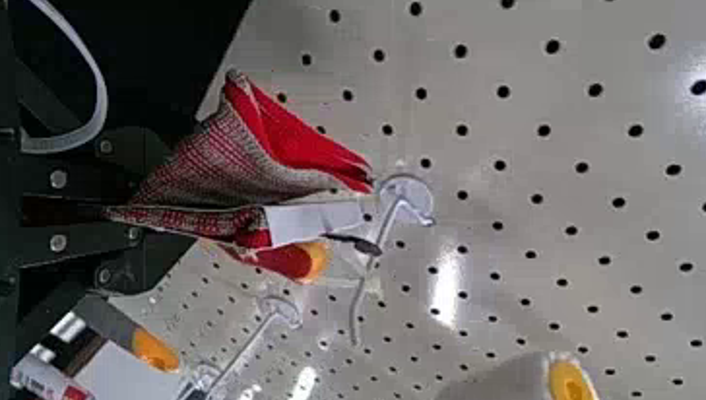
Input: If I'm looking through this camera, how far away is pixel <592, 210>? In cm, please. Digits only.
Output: 22.8
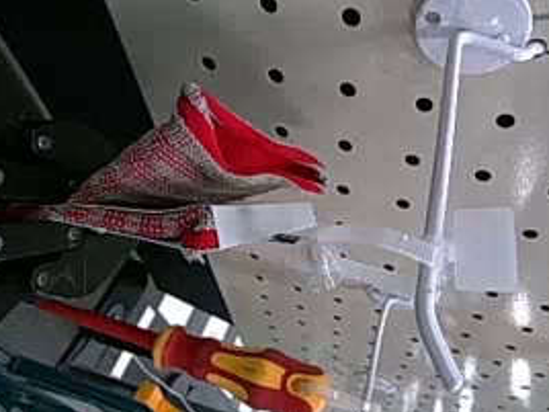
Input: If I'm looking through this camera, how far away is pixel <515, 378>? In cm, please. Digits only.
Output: 30.6
